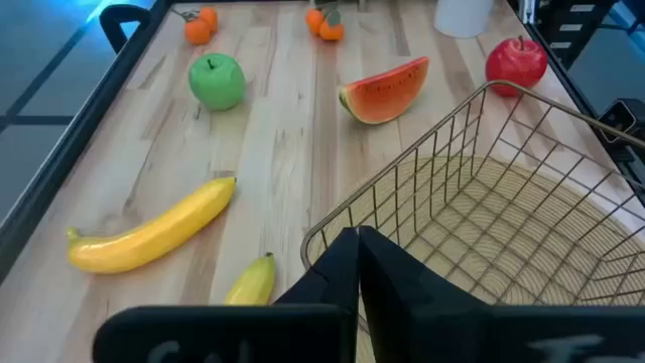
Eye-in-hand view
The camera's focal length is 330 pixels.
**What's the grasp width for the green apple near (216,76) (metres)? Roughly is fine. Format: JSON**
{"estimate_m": 0.08}

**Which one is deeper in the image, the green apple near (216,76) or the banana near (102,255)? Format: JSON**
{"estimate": "green apple"}

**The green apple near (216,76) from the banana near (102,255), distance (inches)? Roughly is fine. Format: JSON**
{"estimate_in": 10}

